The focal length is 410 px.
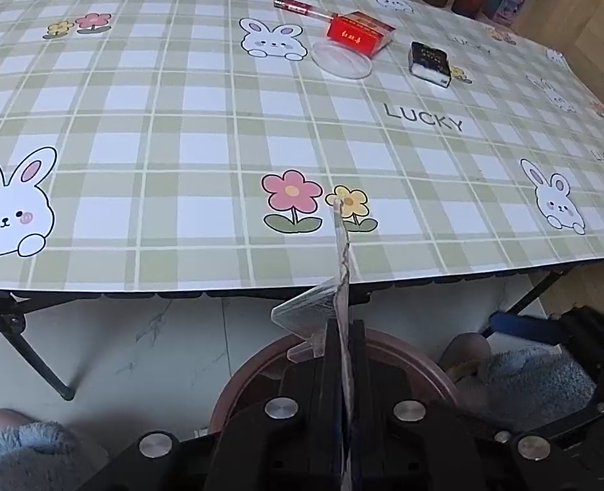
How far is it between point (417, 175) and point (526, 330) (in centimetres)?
15.1

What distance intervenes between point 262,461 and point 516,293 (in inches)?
40.49

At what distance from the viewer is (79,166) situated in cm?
24.4

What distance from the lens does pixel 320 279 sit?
24.0 centimetres

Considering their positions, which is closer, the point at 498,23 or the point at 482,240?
the point at 482,240

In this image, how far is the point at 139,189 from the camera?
0.24 meters

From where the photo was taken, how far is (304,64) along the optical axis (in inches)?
14.93

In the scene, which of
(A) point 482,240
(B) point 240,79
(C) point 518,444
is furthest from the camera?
(B) point 240,79

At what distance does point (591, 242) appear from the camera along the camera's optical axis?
0.33 meters

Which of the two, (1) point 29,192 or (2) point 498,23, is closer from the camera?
(1) point 29,192

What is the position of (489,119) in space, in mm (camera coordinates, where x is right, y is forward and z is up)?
(215, 415, 145)

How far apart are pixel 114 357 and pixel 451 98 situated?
65.7 cm

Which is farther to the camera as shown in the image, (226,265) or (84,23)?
(84,23)

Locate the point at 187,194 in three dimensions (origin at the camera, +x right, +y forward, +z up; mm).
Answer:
(-74, 253, 32)

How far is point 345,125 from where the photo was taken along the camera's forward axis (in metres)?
0.33

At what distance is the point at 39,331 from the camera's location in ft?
2.03

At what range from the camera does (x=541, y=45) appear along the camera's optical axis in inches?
27.71

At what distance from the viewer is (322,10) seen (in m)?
0.47

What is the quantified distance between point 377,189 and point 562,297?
0.84 metres

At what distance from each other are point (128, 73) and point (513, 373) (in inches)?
22.25

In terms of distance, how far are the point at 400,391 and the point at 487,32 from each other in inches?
30.76

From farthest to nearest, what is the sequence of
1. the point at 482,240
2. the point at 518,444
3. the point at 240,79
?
the point at 240,79 → the point at 482,240 → the point at 518,444

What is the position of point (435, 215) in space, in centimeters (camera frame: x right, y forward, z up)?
(10.1, 29.6, 2.2)
